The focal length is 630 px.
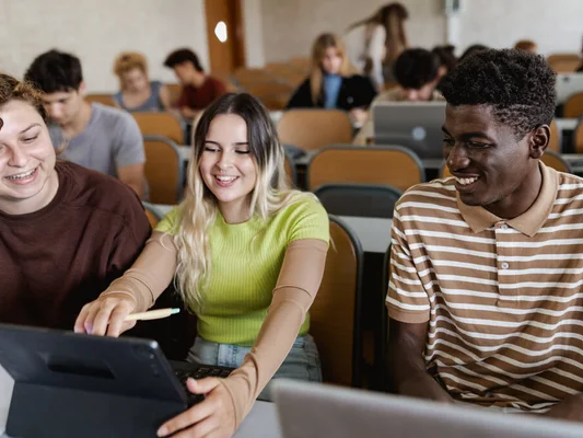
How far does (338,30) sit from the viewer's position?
9753mm

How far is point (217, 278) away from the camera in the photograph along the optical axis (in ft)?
5.09

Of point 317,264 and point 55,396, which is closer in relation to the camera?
point 55,396

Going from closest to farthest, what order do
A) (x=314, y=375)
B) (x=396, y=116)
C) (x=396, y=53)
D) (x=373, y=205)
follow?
(x=314, y=375) < (x=373, y=205) < (x=396, y=116) < (x=396, y=53)

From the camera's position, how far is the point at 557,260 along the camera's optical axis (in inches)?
46.4

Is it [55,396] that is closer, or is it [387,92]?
[55,396]

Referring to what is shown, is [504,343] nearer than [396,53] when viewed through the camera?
Yes

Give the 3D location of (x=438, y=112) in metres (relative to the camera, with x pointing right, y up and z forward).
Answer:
(0.61, 0.44, 2.60)

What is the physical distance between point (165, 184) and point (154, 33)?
4792 millimetres

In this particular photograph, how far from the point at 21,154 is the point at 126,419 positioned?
744 mm

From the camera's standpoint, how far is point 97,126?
2787 mm

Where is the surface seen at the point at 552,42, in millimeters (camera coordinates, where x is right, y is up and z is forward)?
(3658, 2472, 8766)

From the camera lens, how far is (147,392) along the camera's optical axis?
3.20ft

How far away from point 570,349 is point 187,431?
2.43 feet

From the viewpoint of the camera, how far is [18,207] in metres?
1.53

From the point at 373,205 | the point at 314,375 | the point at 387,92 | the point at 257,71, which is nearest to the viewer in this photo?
the point at 314,375

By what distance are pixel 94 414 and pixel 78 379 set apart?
7 centimetres

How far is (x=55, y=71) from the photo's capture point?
105 inches

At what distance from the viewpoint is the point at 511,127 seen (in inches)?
45.0

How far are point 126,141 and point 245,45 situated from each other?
8.00 metres

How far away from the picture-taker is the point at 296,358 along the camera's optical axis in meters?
1.56

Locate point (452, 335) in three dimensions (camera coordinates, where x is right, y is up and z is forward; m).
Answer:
(0.34, -0.24, 1.31)

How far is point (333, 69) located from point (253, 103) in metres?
3.04
